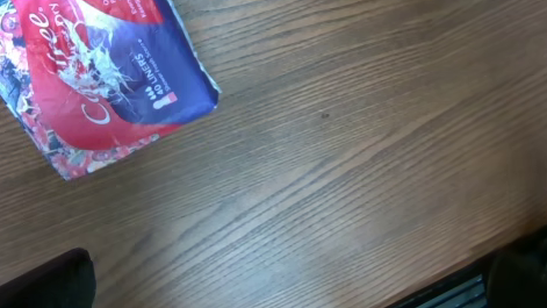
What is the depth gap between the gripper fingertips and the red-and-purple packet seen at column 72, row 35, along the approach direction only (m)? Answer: 0.162 metres
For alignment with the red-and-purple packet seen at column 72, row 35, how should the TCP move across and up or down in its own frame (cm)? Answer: 12.9 centimetres to the left, then 2.7 centimetres up
